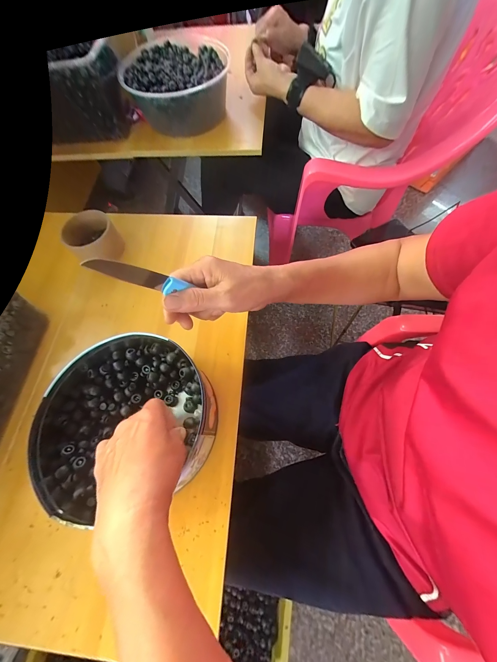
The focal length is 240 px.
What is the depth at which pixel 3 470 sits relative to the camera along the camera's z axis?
1.037 feet

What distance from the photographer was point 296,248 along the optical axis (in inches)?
42.05

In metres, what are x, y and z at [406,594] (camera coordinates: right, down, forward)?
(0.206, 0.343, 0.317)

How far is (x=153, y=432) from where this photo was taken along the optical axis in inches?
8.80

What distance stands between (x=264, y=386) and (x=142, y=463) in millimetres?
283

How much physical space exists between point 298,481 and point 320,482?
39 millimetres

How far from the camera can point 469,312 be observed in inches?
8.00

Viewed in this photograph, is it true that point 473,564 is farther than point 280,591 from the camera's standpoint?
No

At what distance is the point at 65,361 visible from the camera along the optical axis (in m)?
0.38

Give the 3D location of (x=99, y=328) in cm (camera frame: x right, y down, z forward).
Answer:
(-23.6, -0.4, 38.5)

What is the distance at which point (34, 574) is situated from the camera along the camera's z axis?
0.896ft

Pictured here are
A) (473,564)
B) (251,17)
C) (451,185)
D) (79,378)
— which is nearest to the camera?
(473,564)

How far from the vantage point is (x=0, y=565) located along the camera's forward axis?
0.905 feet

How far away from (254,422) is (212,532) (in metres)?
0.20

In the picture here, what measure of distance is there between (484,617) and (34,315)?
0.57 metres

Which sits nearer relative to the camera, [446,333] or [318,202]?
[446,333]

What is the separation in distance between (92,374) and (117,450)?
0.15 metres

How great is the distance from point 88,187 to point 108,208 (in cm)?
43.6

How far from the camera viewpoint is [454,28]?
37.1cm

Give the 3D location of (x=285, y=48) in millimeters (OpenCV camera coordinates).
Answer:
(93, -713, 614)

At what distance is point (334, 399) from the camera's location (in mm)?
421

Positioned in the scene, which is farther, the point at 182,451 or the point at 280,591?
the point at 280,591

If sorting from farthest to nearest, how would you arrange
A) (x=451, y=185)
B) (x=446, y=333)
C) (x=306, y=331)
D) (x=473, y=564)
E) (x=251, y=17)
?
(x=251, y=17), (x=451, y=185), (x=306, y=331), (x=446, y=333), (x=473, y=564)
